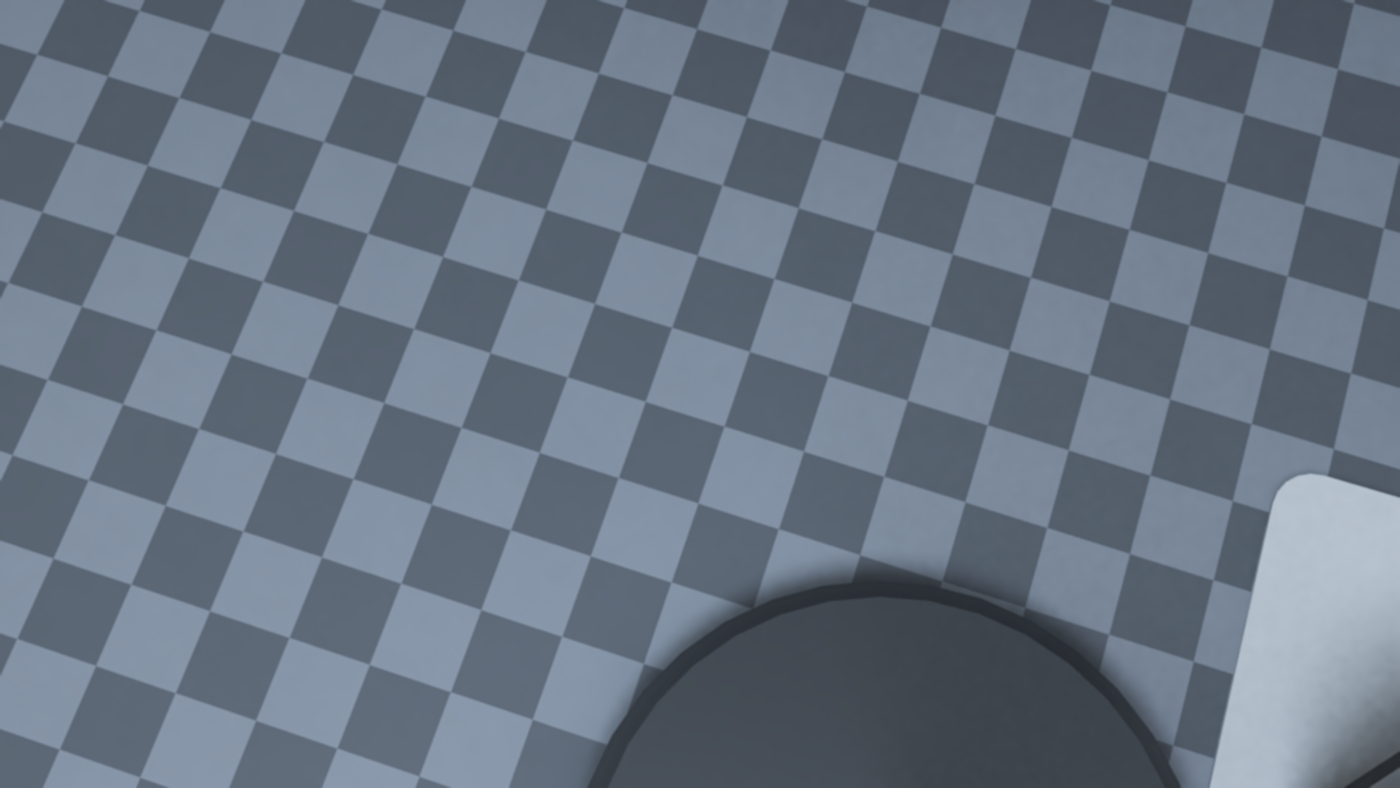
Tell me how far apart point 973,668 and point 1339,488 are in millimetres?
113

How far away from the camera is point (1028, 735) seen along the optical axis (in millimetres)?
409

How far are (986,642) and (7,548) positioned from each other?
0.823 ft

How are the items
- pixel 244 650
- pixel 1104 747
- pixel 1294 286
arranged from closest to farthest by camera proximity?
pixel 1104 747, pixel 244 650, pixel 1294 286

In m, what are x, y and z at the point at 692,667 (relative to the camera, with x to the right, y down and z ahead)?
(-0.002, 0.066, 0.415)

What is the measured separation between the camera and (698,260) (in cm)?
46.8

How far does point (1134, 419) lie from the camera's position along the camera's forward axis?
454mm

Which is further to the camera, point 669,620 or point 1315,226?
point 1315,226

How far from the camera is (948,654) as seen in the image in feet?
1.363

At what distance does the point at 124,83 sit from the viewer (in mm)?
486

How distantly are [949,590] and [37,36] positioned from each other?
0.982 feet

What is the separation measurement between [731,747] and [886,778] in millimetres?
37

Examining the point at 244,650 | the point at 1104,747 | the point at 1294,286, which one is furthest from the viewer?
the point at 1294,286

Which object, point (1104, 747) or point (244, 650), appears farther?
point (244, 650)

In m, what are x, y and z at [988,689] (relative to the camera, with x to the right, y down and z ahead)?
(0.069, 0.071, 0.413)

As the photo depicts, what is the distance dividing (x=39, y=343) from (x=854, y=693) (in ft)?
0.774

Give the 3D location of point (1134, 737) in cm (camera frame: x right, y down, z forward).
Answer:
(10.3, 8.2, 40.9)

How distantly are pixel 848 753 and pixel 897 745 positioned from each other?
0.012 metres

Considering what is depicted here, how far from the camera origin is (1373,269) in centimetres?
46.6

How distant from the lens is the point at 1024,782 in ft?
1.333

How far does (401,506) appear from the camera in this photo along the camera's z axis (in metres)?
0.448

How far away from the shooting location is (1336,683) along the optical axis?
1.413 feet
